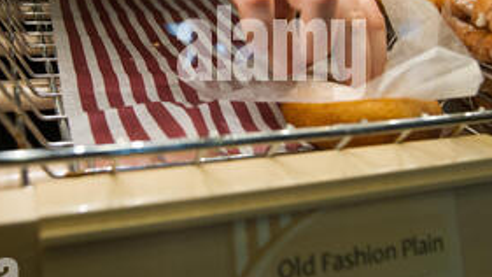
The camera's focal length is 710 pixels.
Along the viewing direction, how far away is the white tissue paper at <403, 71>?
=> 42.3 centimeters
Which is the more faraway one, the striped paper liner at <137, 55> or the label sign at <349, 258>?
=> The striped paper liner
